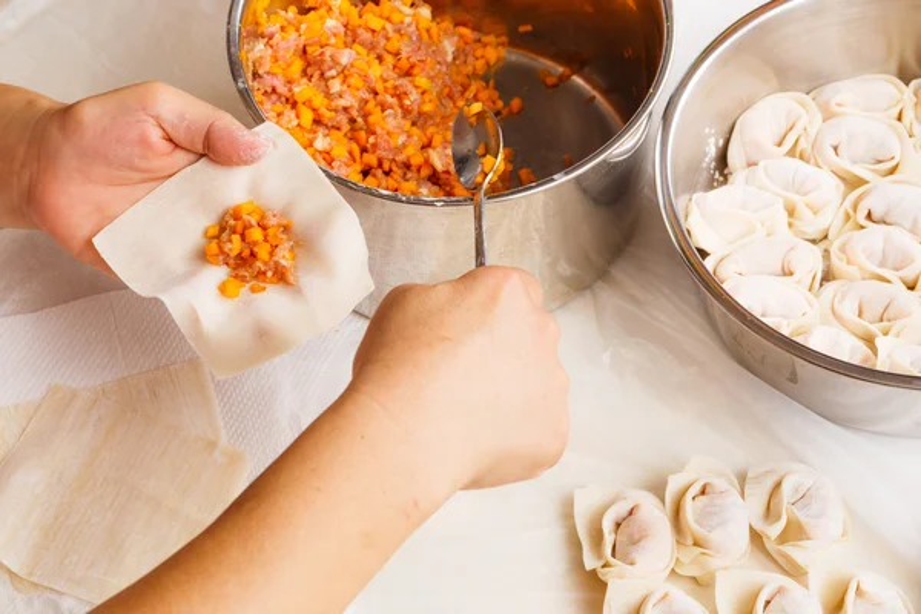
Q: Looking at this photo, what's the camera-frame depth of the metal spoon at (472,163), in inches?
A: That's 25.4 inches.
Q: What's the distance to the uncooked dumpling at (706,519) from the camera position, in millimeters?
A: Somewhere near 614 millimeters.
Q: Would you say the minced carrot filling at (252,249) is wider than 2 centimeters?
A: Yes
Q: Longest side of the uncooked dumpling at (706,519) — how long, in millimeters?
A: 52 millimeters or so.
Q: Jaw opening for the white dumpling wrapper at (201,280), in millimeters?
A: It measures about 100 millimeters.
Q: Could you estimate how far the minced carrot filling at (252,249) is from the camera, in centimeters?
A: Depth: 59.1 centimeters.
